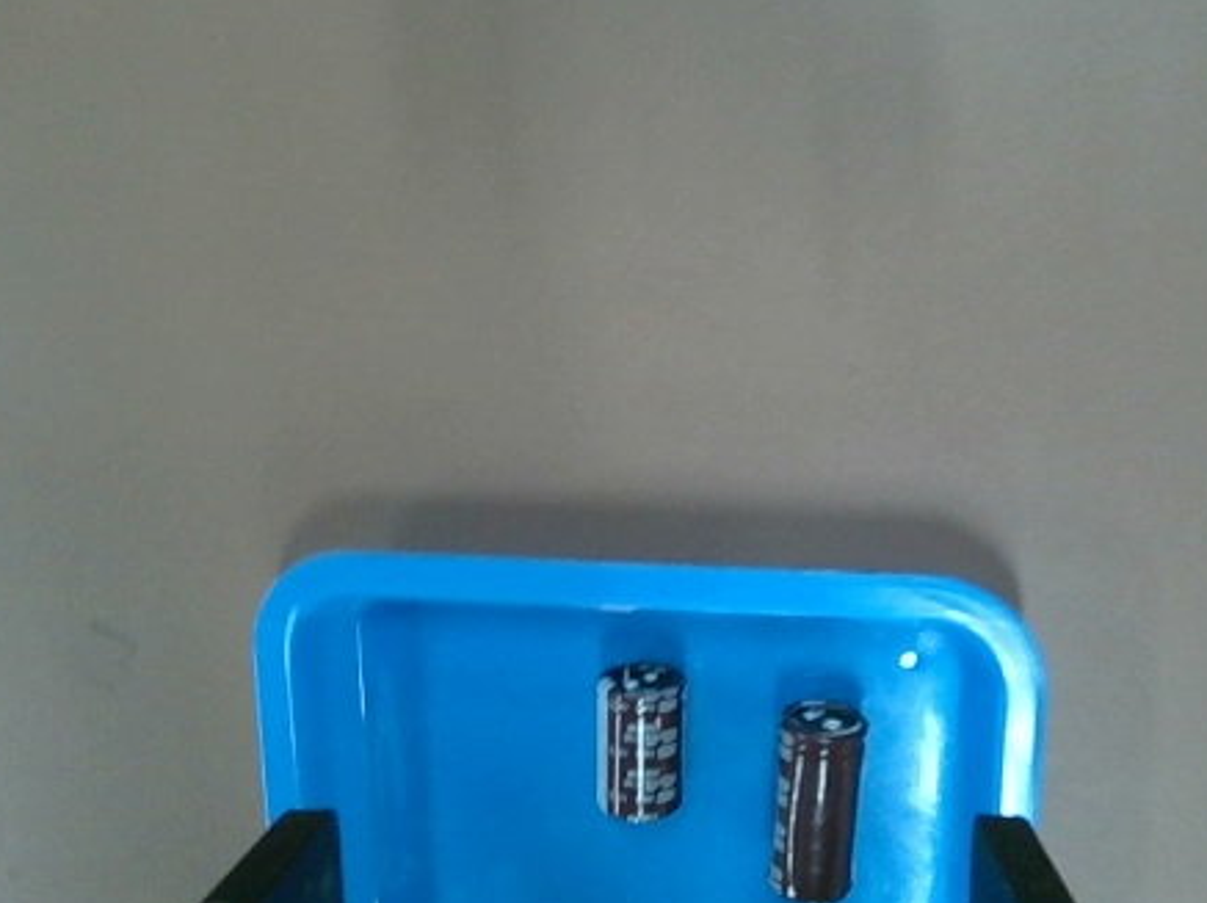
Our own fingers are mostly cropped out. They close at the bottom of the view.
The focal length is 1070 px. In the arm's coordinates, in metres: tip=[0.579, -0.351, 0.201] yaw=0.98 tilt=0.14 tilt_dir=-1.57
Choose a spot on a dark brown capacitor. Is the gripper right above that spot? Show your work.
Dark brown capacitor: pixel (821, 733)
Going straight down, the gripper lands at: (757, 572)
Gap right in the image ~ 0.020 m
Gap up in the image ~ -0.055 m
Image right, in the arm's axes = (cos(yaw), sin(yaw)) = (cos(0.98), sin(0.98)) = (0.557, 0.830)
Image up, in the arm's axes = (-sin(yaw), cos(yaw)) = (-0.830, 0.557)
Move = gap right * image right + gap up * image up = 0.020 * (0.557, 0.830) + (-0.055) * (-0.830, 0.557) = (0.057, -0.014) m
Goal = tip + move = (0.579, -0.351) + (0.057, -0.014) = (0.636, -0.365) m
Distance to move = sqrt(0.057**2 + (-0.014)**2) = 0.059 m
Lined up (within 0.02 m)? 0.059 >= 0.02, so no
